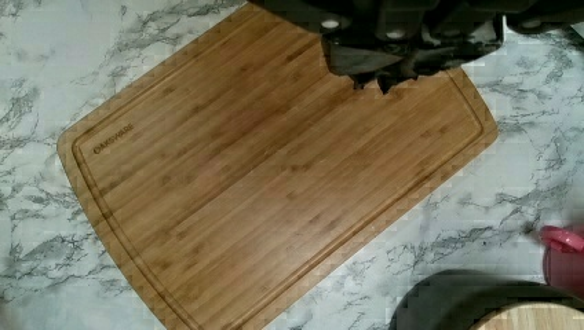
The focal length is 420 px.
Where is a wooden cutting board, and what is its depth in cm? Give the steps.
Position in the image: (276, 179)
Opposite edges: (197, 39), (351, 254)
Span in the image = sqrt((351 - 197)**2 + (254 - 39)**2) = 264 px
Real span ~ 29.3 cm
Depth = focal length * real span / span in the image = 420 * 29.3 / 264 = 46.6 cm
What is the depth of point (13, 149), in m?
0.475
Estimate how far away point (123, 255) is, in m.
0.444
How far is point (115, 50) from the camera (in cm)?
49.9
